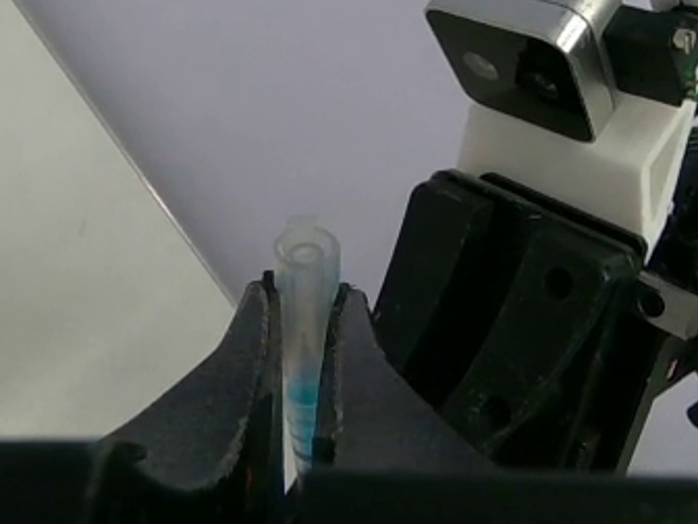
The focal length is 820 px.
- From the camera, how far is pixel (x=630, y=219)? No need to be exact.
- About 8 inches.
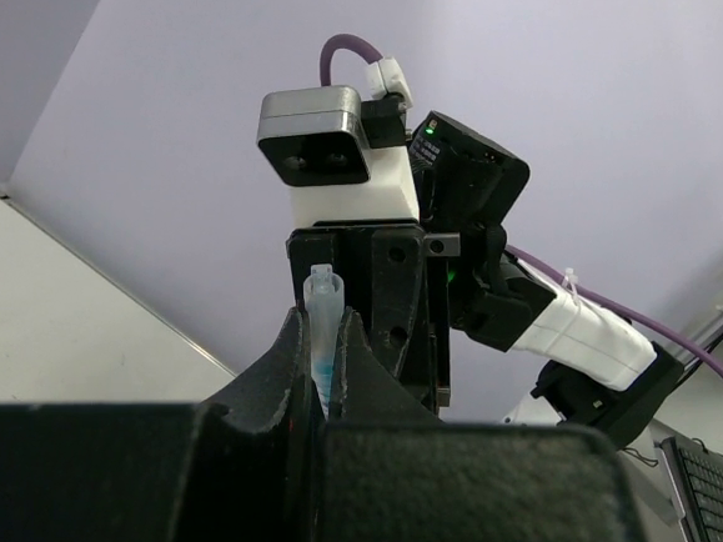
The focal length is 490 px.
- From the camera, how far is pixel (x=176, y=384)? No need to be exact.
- About 27 inches.
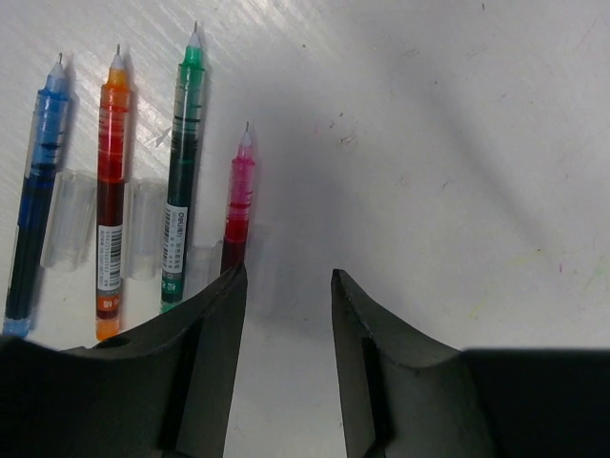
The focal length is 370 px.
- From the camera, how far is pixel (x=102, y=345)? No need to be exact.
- About 3 inches.
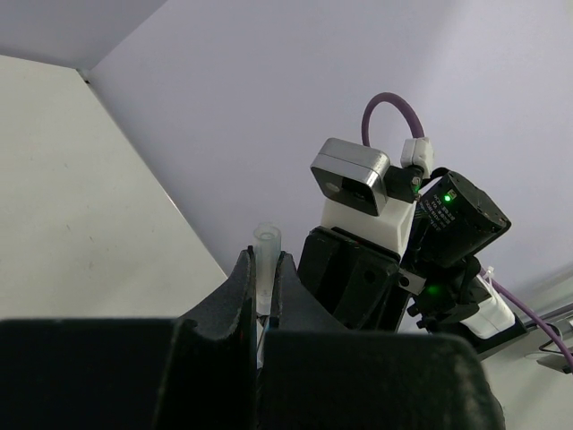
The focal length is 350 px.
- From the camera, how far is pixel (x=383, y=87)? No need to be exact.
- About 29 inches.
